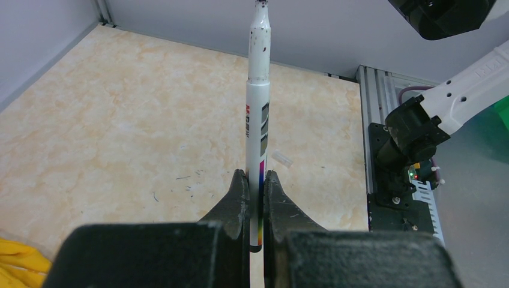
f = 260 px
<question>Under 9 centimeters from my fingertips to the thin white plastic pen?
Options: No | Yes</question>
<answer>Yes</answer>
